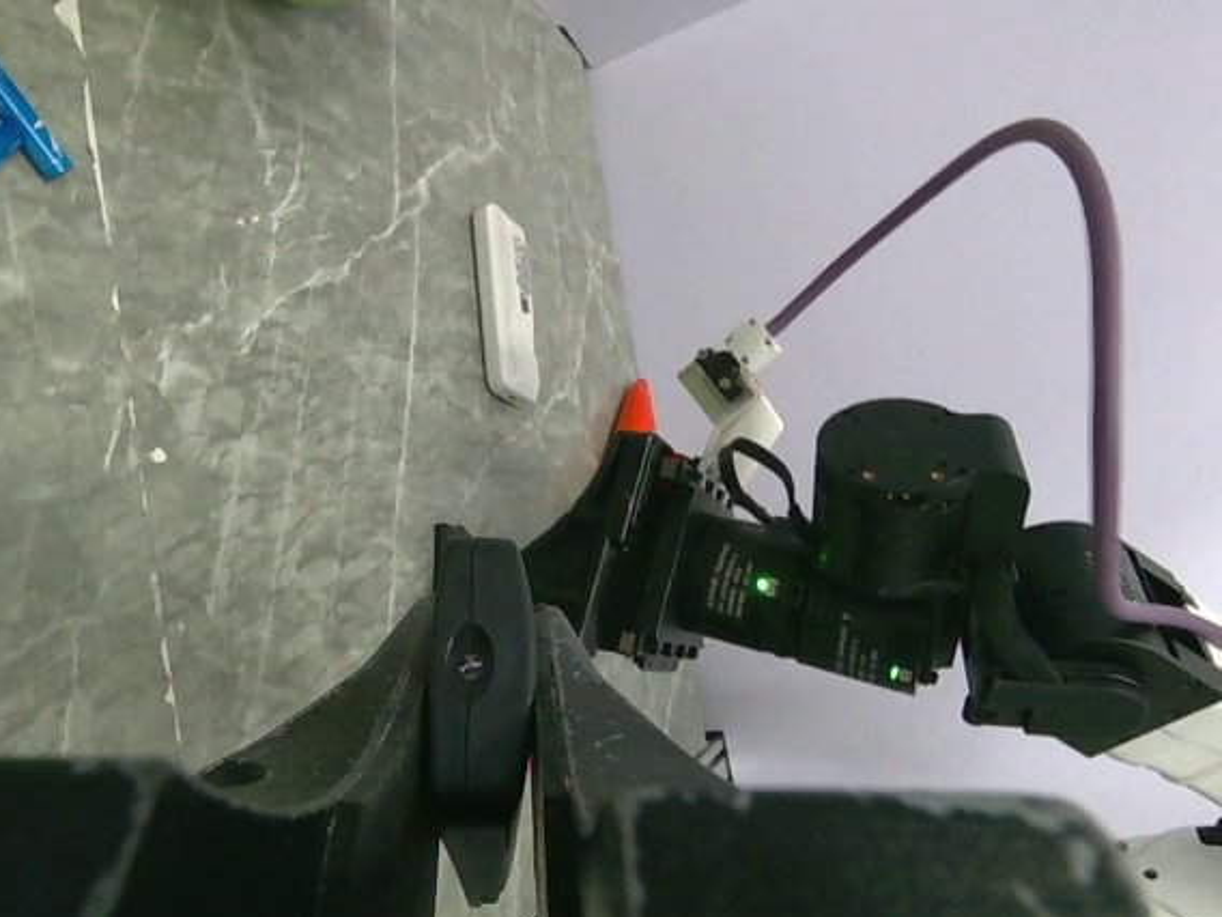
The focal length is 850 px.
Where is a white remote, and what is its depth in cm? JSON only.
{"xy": [502, 257], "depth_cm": 55.0}
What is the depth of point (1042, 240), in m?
0.71
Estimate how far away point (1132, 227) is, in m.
0.68
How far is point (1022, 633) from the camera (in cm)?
30.7
